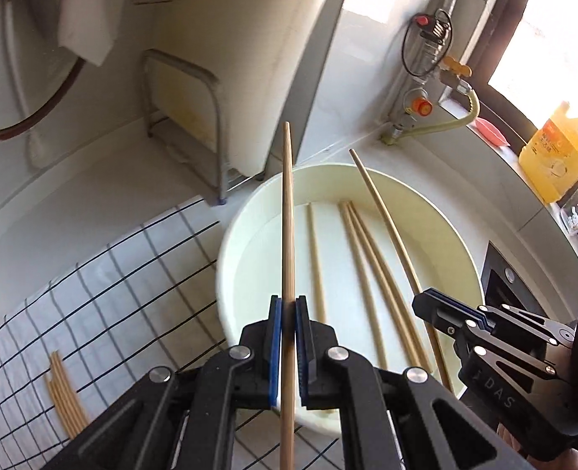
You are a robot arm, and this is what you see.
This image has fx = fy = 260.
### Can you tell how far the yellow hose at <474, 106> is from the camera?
Approx. 12.6 inches.

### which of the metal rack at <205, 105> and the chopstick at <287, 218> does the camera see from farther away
The metal rack.

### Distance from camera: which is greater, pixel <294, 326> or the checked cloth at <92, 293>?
The checked cloth at <92, 293>.

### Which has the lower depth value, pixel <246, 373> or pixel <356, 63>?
Pixel <246, 373>.

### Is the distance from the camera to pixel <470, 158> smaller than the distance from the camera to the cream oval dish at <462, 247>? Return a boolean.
False

